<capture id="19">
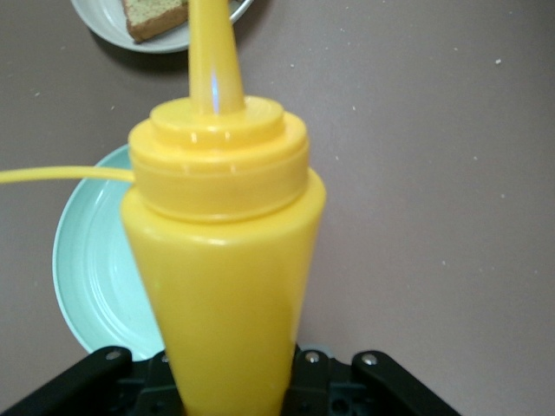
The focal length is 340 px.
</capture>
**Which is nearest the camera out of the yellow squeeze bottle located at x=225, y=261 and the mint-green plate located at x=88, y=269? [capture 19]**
yellow squeeze bottle

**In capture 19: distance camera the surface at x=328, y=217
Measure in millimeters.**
281

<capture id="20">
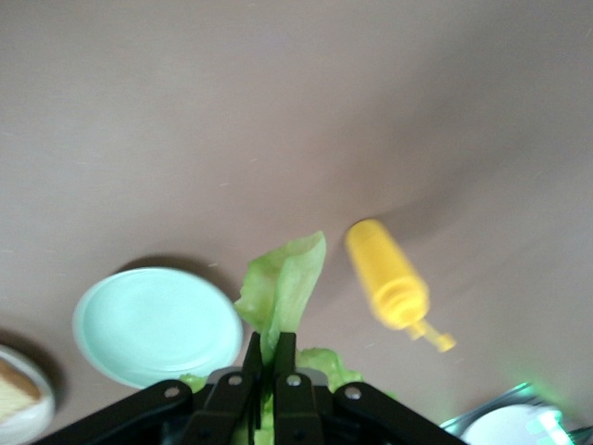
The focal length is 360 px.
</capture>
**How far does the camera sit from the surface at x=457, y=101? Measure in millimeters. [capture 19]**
279

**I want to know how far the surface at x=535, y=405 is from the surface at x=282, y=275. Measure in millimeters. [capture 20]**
666

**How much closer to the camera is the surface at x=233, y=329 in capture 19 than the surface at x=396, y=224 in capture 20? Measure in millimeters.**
371

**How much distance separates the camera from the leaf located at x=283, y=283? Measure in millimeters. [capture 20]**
158

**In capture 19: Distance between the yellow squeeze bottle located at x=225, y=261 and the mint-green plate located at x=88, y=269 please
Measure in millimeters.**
285

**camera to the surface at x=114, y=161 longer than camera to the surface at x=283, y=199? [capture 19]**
yes

